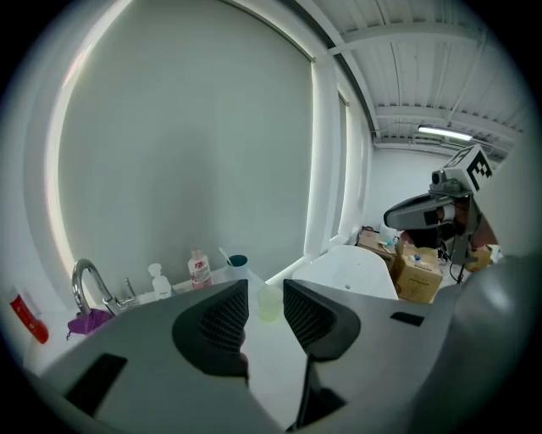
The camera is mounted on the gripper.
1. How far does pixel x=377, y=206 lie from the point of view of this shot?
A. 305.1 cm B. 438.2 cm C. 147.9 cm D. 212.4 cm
A
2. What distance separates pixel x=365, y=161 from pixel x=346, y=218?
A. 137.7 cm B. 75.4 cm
A
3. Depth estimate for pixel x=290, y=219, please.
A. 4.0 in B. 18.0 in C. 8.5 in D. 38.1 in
D
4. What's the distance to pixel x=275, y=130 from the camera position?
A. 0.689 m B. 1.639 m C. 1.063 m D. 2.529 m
A
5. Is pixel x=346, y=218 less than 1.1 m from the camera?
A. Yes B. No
B
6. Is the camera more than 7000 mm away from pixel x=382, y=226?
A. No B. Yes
A
